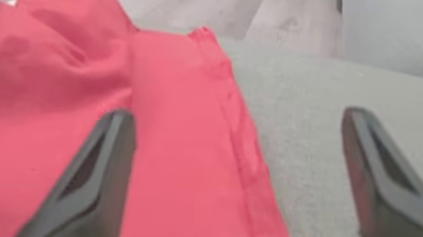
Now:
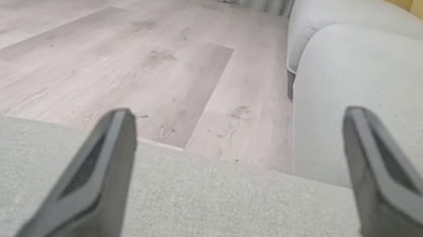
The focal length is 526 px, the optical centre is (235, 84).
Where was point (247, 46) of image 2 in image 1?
out of view
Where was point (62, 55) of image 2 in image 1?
out of view
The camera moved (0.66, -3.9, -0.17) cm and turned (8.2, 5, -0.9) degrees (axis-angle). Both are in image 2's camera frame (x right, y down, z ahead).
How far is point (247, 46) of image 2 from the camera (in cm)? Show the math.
In image 1: out of view, so can't triangulate
Estimated depth ≈ 258.7 cm
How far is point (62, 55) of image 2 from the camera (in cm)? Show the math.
In image 1: out of view, so can't triangulate
Estimated depth ≈ 185.8 cm
